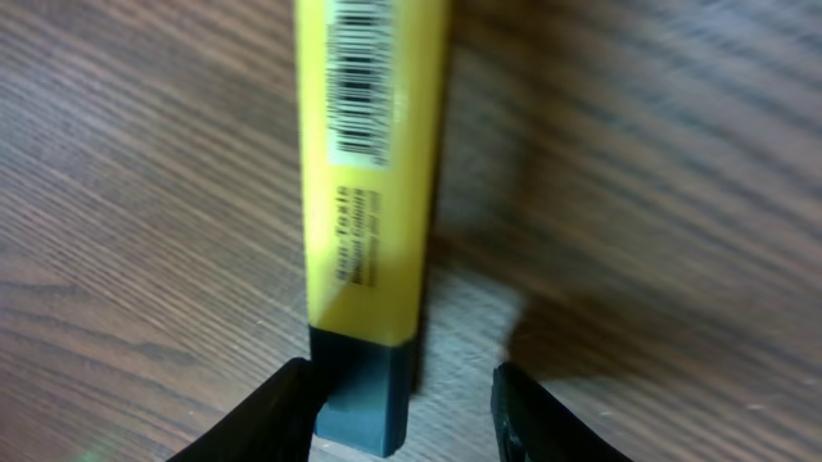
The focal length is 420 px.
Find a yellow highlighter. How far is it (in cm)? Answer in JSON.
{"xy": [369, 40], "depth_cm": 6.8}
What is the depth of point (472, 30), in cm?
7.6
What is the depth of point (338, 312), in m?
0.089
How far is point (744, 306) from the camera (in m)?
0.079
